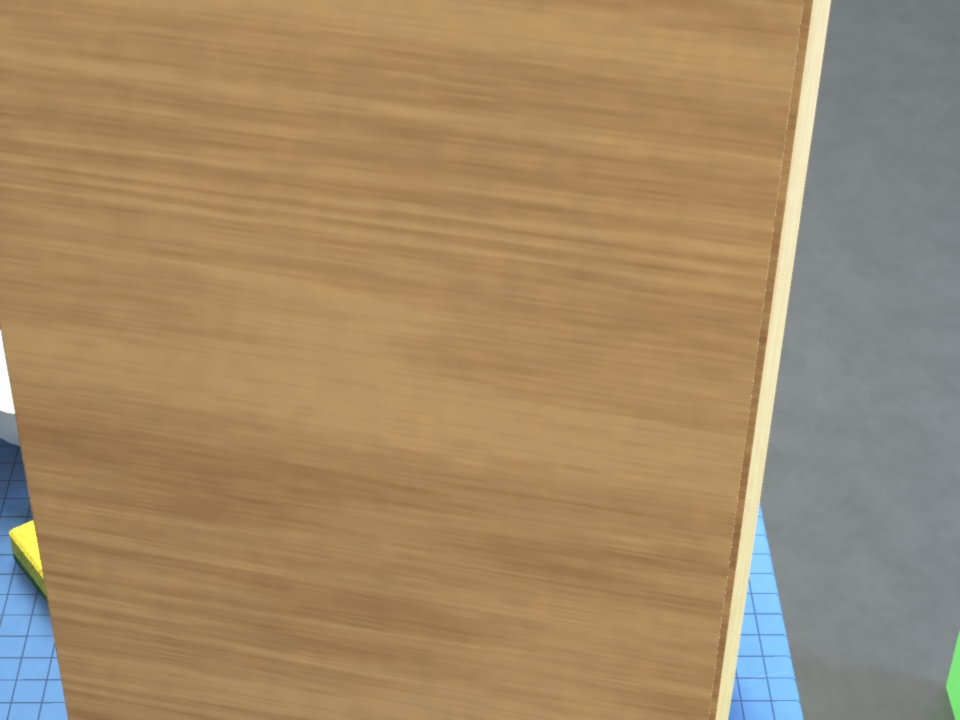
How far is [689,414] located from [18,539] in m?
0.680

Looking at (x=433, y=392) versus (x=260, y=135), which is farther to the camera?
(x=433, y=392)

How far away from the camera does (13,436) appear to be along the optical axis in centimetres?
123.1

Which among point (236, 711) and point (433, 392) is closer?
point (433, 392)

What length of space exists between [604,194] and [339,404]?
13.1 cm

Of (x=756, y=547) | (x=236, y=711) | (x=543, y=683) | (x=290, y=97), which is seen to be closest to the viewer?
(x=290, y=97)

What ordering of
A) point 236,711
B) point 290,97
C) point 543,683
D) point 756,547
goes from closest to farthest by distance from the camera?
point 290,97 → point 543,683 → point 236,711 → point 756,547

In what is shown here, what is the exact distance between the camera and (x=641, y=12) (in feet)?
1.749

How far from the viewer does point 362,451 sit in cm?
65.8

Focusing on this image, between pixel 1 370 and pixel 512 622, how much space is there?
0.734 metres

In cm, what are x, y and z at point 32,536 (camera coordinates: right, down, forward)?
(-28.1, 11.1, 118.9)

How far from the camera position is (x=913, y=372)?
2489mm

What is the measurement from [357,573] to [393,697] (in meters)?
0.065

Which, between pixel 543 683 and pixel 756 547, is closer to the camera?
pixel 543 683

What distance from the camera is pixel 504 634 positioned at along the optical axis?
27.41 inches

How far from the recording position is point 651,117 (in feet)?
1.813

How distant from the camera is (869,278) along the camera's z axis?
2.658m

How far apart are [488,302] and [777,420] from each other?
1.841m

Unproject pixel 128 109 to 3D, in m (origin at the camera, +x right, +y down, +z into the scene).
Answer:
(-0.110, -0.078, 0.593)

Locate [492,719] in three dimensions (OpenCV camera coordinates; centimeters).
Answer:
(0.5, 13.8, 72.6)

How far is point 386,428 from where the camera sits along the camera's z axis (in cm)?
64.9

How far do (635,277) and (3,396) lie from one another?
32.48 inches

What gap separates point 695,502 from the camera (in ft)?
2.091
